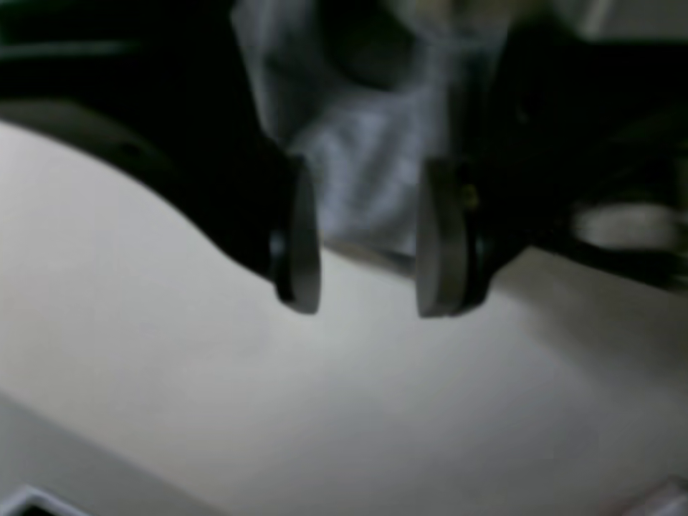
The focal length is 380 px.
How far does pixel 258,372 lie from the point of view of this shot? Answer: 35.0 centimeters
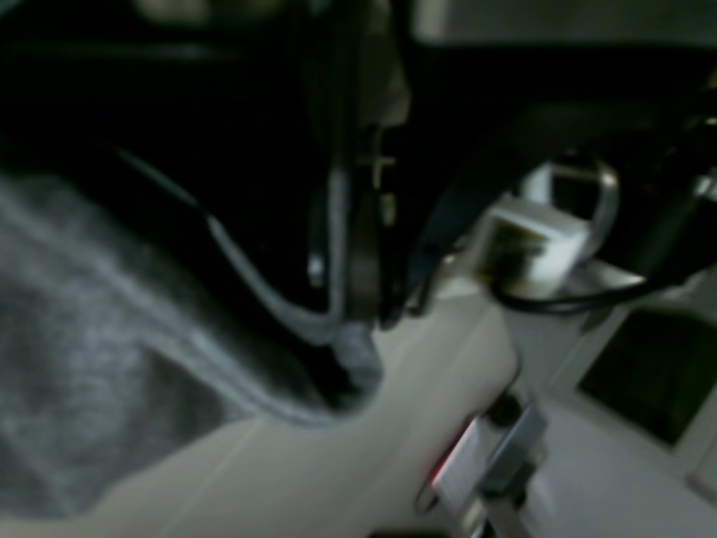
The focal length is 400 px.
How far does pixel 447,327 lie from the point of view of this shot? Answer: 47.0 centimeters
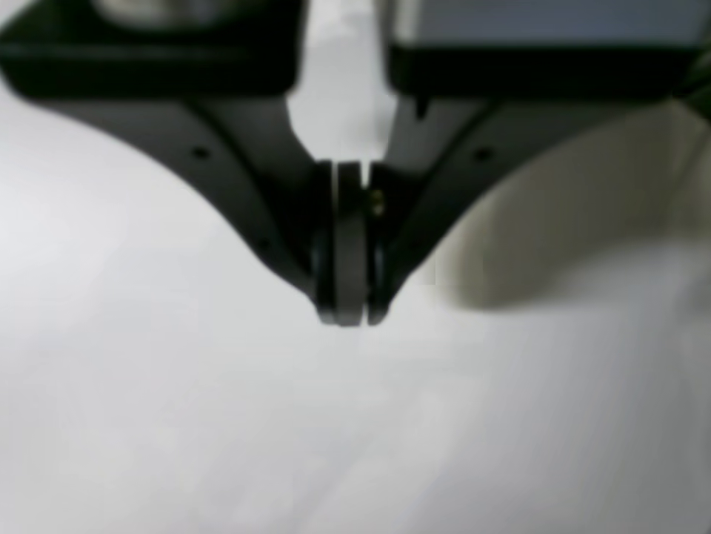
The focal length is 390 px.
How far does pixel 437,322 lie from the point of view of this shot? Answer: 17.1 centimeters
